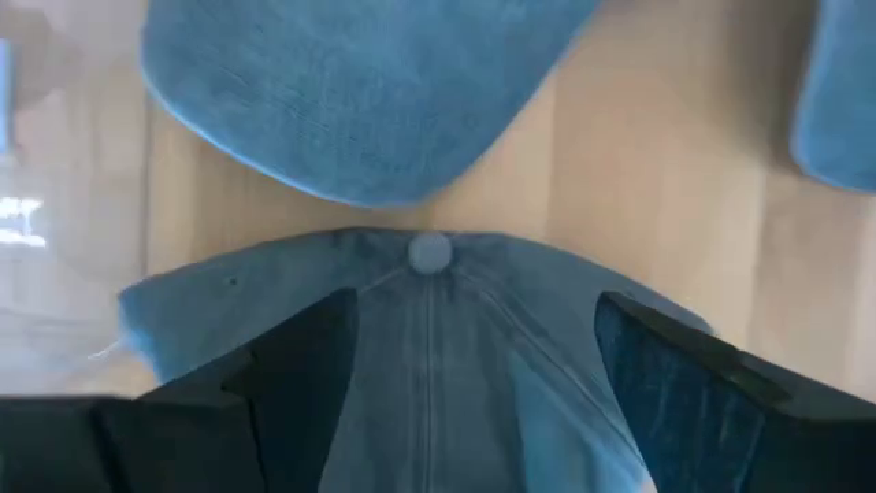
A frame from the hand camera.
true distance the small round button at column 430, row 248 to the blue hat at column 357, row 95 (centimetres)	6
